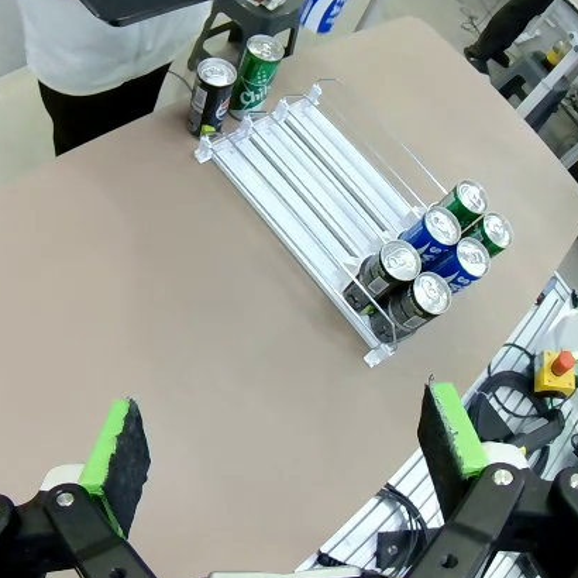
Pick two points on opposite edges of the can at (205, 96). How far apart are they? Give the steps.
Actual size ≈ 5.1 cm
Edge pixels: (192, 93), (229, 101)
Apparent size = √((229 − 192)² + (101 − 93)²) = 38 px
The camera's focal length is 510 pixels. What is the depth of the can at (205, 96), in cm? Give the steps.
Depth = focal length × actual size / apparent size = 510 × 5.1 / 38 = 68.4 cm
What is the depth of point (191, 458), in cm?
53.8
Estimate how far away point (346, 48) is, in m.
0.903
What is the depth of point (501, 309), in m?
0.733
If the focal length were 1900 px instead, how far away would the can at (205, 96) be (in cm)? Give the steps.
Depth = focal length × actual size / apparent size = 1900 × 5.1 / 38 = 255.0 cm
